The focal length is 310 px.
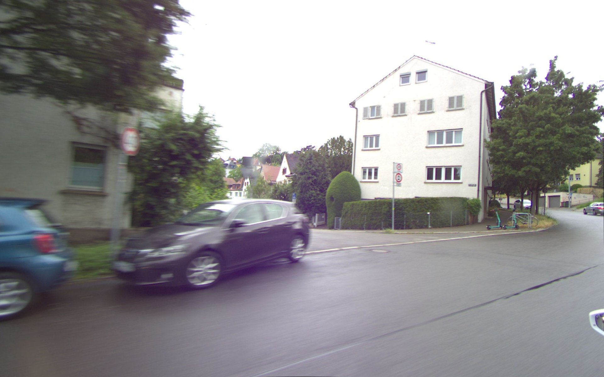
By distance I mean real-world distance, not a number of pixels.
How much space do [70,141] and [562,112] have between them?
1128 inches

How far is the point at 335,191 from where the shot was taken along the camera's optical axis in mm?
28335

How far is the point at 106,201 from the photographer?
9.66 meters

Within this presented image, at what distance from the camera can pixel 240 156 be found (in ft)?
59.2

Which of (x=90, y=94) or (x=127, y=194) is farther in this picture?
(x=127, y=194)

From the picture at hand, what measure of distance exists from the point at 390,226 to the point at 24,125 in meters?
19.5

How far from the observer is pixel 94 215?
9480mm

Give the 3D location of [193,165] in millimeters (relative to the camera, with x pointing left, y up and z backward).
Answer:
(4003, 870, -11237)

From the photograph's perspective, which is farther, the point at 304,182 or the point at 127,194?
the point at 304,182

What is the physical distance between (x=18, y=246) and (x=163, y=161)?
7.19 m

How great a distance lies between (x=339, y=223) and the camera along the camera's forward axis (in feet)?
87.8

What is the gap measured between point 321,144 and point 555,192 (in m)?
50.3

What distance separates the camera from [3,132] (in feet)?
27.7

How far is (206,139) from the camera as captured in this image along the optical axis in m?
10.5

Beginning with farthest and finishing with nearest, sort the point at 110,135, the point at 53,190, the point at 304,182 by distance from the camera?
the point at 304,182 > the point at 110,135 > the point at 53,190

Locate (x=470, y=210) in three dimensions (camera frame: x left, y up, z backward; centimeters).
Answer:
(-1193, -139, -2229)

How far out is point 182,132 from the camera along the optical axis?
10609 mm

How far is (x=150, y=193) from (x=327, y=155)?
3363cm

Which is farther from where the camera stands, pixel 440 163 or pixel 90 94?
pixel 440 163

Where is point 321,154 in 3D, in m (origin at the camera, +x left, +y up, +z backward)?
(-2.38, 4.86, -43.13)

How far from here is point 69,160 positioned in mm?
9383

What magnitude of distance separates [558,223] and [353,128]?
17554 millimetres

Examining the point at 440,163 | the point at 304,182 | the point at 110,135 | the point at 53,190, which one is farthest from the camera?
the point at 304,182
